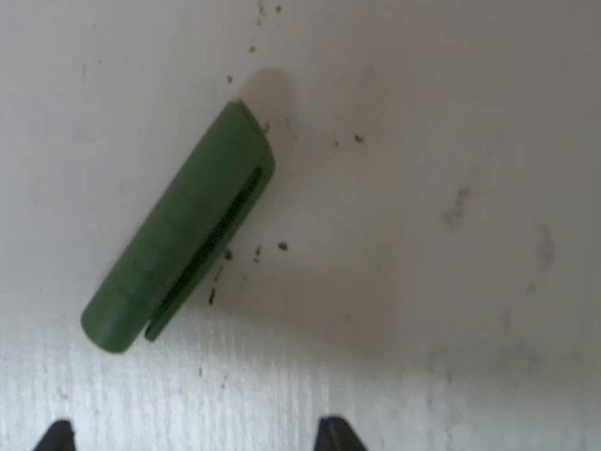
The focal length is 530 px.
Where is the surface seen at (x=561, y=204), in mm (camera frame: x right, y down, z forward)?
(51, -5, 122)

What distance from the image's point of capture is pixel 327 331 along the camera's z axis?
4.98 inches

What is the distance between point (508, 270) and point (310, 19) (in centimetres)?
6.5

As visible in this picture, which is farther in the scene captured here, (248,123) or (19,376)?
(19,376)

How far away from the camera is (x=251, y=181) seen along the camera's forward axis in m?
0.115

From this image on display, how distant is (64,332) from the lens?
0.126m

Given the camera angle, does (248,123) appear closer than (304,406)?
Yes

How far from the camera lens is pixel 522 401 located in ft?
0.427

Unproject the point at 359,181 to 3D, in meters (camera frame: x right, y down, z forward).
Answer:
(0.012, -0.009, 0.120)

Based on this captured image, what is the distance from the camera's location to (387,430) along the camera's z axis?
0.431ft

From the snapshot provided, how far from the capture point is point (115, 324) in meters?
0.114

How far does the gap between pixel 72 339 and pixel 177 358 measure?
0.026 meters

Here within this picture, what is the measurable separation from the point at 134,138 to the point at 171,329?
43mm

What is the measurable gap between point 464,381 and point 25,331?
101 millimetres

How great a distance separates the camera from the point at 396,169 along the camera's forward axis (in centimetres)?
11.9

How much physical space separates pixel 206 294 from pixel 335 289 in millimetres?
29

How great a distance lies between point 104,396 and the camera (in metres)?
0.129

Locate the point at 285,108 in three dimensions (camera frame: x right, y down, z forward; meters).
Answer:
(-0.003, -0.024, 0.116)

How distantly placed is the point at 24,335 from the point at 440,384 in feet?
0.317

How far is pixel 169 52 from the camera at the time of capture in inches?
4.43
